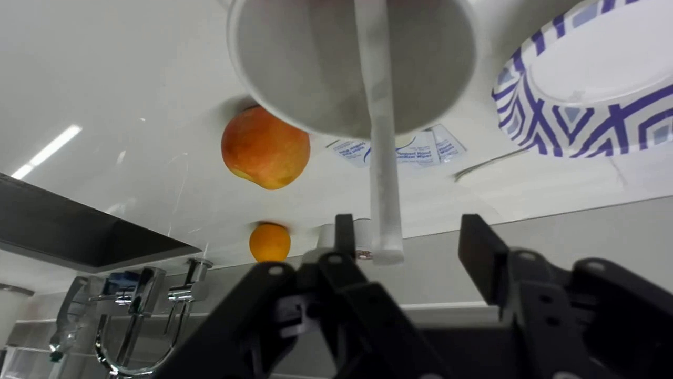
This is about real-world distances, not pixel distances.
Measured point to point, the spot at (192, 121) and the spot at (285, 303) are 12.4 in apart.
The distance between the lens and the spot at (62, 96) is 14.5 in.
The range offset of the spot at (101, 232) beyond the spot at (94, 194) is 18.9 in.
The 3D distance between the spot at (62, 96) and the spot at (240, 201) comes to 9.2 in.
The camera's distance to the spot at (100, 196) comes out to 22.5 in.
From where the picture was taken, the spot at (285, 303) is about 4.4 in away.
